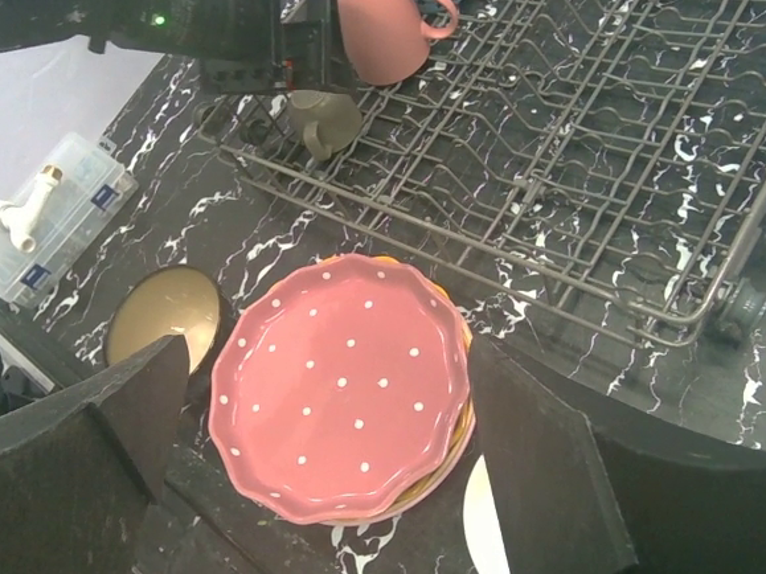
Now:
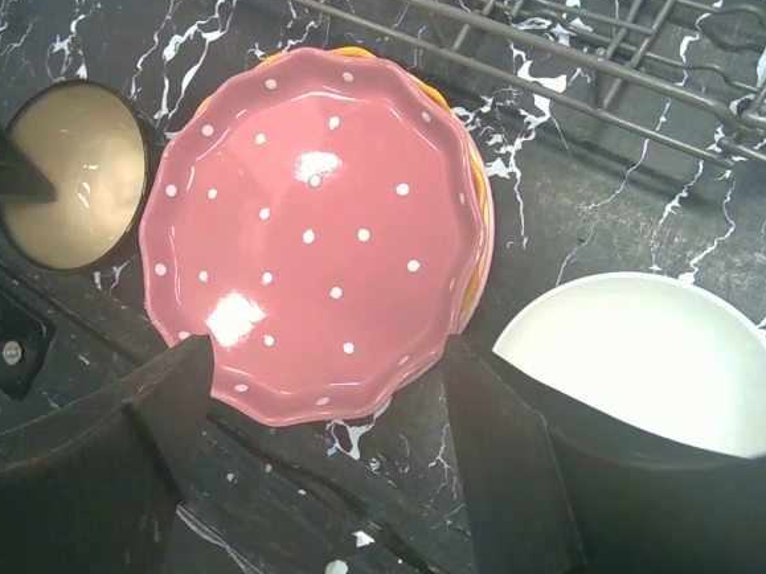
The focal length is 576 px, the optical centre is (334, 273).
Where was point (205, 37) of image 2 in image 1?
[280, 247]
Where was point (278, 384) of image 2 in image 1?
[306, 493]
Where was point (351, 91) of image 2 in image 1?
[382, 285]
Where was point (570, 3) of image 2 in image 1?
[538, 244]
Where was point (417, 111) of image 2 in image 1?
[428, 299]
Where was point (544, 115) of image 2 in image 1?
[521, 315]
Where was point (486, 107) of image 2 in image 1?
[479, 308]
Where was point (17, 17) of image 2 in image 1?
[143, 222]
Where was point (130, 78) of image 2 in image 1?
[219, 269]
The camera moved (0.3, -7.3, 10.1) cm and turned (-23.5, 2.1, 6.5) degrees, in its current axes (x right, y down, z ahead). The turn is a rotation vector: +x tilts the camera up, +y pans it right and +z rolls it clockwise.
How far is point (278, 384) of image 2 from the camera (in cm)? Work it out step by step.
Same point in image 1: (306, 493)
Lens distortion: small
Without the rotation = (306, 493) rotated by (23.5, -2.1, -6.5) degrees = (298, 250)
Disparity in y = 250 - 384 = -134 px
Pixels from centre = 250 - 273 = -23 px
Depth = (focal length · move down - pixels from centre · move ahead) / disparity = (576 · (-7.3) - (-23) · 10.1) / (-134) = (-4204.8 - (-232.3)) / (-134) = -3972.5 / (-134) = 29.6 cm
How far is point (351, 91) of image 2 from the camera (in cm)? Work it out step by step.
Same point in image 1: (382, 285)
Lens distortion: small
Without the rotation = (382, 285) rotated by (23.5, -2.1, -6.5) degrees = (350, 33)
Disparity in y = 33 - 91 = -58 px
Pixels from centre = 33 - 273 = -240 px
Depth = (focal length · move down - pixels from centre · move ahead) / disparity = (576 · (-7.3) - (-240) · 10.1) / (-58) = (-4204.8 - (-2424)) / (-58) = -1780.8 / (-58) = 30.7 cm
